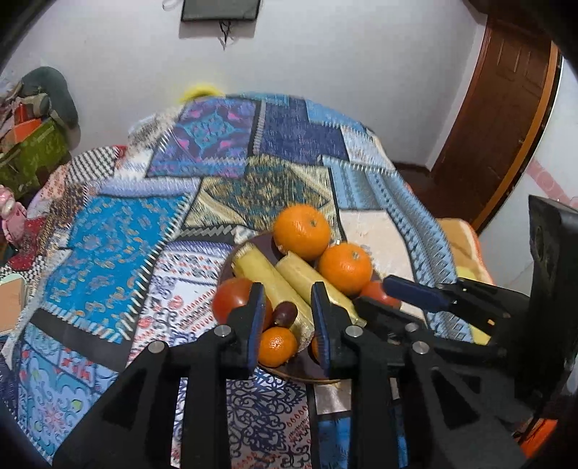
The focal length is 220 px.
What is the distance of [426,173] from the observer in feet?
6.47

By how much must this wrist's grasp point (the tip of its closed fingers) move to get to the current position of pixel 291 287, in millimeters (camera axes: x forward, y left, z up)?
(73, -2, -16)

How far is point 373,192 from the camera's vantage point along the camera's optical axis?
407mm

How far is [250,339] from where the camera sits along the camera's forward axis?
7.6 centimetres

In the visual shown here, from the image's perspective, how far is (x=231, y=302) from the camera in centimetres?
14.8

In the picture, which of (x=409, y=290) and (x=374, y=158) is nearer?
(x=409, y=290)

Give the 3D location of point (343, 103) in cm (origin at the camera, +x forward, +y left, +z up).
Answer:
(131.3, -36.8, 89.0)

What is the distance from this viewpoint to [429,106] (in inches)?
56.58

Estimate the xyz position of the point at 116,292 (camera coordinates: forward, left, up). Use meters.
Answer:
(0.182, 0.191, -0.065)

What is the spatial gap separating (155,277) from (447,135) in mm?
2408

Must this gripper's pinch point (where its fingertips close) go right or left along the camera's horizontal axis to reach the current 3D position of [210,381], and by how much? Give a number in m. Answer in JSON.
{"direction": "left", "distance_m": 0.023}

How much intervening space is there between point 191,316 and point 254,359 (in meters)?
0.15

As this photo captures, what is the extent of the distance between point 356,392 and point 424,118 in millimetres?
2166

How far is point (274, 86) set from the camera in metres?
1.12

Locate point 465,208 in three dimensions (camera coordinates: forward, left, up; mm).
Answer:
(1529, -1568, 217)

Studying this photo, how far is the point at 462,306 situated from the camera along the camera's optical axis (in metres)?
0.12

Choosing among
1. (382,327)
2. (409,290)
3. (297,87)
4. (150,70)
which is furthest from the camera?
(297,87)

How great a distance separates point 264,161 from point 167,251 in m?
0.24

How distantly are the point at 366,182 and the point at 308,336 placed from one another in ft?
1.15

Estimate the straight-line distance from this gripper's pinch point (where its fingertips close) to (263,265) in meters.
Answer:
0.08

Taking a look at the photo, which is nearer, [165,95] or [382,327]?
[382,327]

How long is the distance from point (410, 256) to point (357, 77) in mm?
1412

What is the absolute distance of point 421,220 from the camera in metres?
0.34

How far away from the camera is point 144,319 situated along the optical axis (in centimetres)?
17.2

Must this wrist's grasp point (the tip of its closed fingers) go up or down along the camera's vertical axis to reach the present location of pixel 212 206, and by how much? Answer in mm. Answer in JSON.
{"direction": "up", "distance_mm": 74}

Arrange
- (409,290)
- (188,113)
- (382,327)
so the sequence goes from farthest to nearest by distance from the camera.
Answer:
(188,113) → (409,290) → (382,327)

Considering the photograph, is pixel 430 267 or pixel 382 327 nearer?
pixel 382 327
